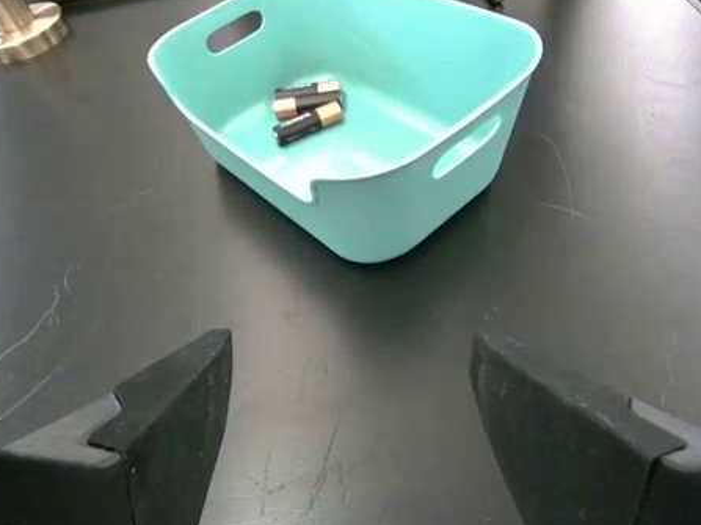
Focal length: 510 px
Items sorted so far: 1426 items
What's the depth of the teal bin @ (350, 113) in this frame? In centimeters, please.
41.2
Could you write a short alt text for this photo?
A few batteries lie in a teal plastic bin on a dark, scratched tabletop, with two black gripper fingers in the foreground.
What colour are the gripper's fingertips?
Black
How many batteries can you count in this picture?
There are three batteries.
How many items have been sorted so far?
1426 items
